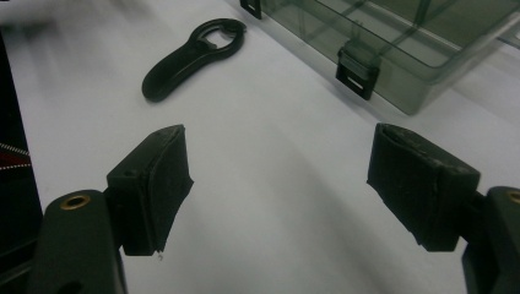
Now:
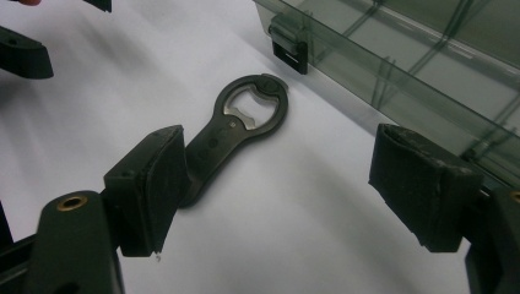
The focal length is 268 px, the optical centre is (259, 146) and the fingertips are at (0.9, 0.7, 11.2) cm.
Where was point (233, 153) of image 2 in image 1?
[198, 67]
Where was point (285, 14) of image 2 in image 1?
out of view
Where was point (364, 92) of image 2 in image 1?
[296, 29]
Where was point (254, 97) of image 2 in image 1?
[221, 34]
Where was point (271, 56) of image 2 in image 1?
[238, 8]
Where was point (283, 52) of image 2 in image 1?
[247, 3]
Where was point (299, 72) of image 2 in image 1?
[257, 18]
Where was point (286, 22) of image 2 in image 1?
out of view
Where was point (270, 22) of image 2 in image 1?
out of view
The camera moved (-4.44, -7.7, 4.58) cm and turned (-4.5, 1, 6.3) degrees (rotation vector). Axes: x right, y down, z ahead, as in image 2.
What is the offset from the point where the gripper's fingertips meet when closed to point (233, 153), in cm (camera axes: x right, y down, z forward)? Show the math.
Same point in image 1: (198, 67)
Lens distortion: small
Corrected for the turn = (198, 67) rotated by (4.5, -1, -6.3) degrees = (182, 51)
Disparity in y = 51 - 153 = -102 px
Pixels from centre = 51 - 146 = -95 px
Depth = (focal length * move down - pixels from centre * move ahead) / disparity = (268 * (-7.7) - (-95) * 4.58) / (-102) = (-2063.6 - (-435.1)) / (-102) = -1628.5 / (-102) = 16.0 cm
Right of the camera = (x - centre x) * depth / focal length = (233 - 259) * 16.0 / 268 = -1.6 cm
Down from the camera = (y - centre y) * depth / focal length = (153 - 146) * 16.0 / 268 = 0.4 cm
From the fingertips = (right, down, depth) - fingertips = (-1.6, 0.4, 16.0) - (0.9, 0.7, 11.2) = (-2.5, -0.3, 4.8) cm
Between the fingers? no
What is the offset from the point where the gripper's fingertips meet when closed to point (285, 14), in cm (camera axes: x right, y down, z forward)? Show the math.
Same point in image 1: out of view, so can't triangulate
Depth by eye ≈ 14.4 cm
Right of the camera = (x - centre x) * depth / focal length = (285 - 259) * 14.4 / 268 = 1.4 cm
Down from the camera = (y - centre y) * depth / focal length = (14 - 146) * 14.4 / 268 = -7.1 cm
From the fingertips = (right, down, depth) - fingertips = (1.4, -7.1, 14.4) - (0.9, 0.7, 11.2) = (0.5, -7.8, 3.2) cm
Between the fingers? no
